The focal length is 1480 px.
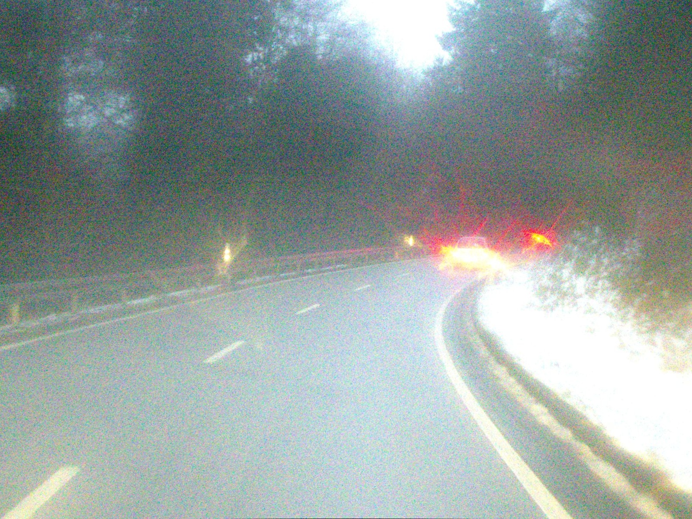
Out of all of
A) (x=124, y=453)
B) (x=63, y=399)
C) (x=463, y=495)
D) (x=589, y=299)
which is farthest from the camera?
(x=589, y=299)

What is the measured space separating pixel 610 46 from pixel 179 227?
17.1 meters

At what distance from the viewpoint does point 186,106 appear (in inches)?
2165

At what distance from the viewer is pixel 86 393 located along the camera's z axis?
565 inches

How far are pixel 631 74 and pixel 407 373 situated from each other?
25.7m

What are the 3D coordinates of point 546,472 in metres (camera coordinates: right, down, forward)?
(1.32, 1.40, 9.79)

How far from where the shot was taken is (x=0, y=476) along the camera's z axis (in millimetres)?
9121

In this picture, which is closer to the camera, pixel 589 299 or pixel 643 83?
pixel 589 299

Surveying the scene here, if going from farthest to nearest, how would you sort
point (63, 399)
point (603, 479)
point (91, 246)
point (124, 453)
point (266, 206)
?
point (266, 206), point (91, 246), point (63, 399), point (124, 453), point (603, 479)

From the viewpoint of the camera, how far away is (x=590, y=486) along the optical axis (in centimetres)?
926

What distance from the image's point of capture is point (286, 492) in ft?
28.9

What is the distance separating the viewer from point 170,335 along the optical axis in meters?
22.2

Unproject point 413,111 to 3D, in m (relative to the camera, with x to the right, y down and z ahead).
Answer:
(3.42, -7.48, 75.36)

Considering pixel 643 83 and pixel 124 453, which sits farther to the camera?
pixel 643 83

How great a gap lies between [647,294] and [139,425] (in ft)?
39.7

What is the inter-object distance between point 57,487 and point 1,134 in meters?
38.4

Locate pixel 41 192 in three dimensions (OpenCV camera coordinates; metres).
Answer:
(-8.70, -1.90, 42.27)

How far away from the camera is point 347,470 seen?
9630 mm

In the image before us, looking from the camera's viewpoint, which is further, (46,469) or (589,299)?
(589,299)

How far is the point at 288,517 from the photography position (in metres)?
8.07

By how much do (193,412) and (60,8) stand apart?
3501 cm

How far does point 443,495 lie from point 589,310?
16581 mm

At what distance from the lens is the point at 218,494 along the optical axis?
28.6 ft
